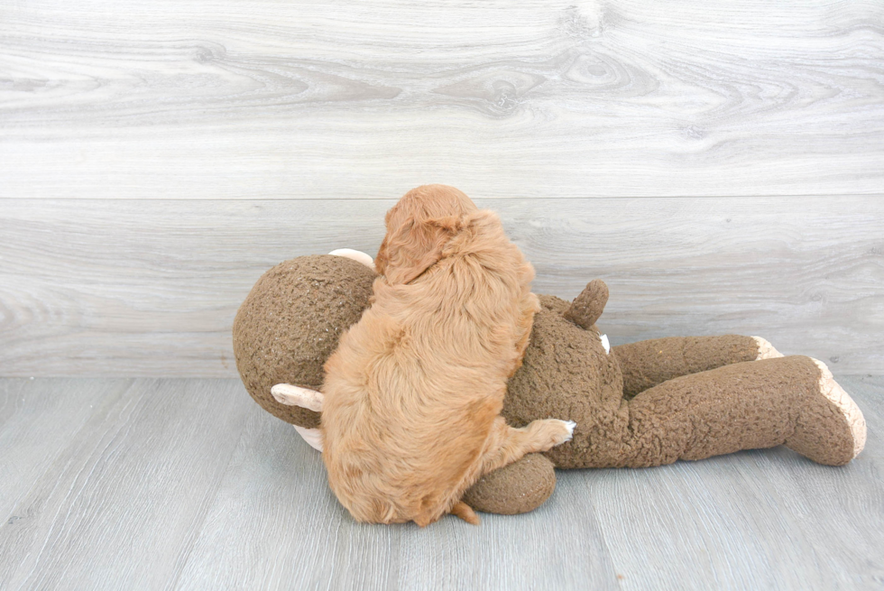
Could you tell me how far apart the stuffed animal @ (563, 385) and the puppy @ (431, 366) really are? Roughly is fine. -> 6in
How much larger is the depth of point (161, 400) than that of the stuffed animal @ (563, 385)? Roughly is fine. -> 7in
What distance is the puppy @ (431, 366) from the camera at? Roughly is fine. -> 25in
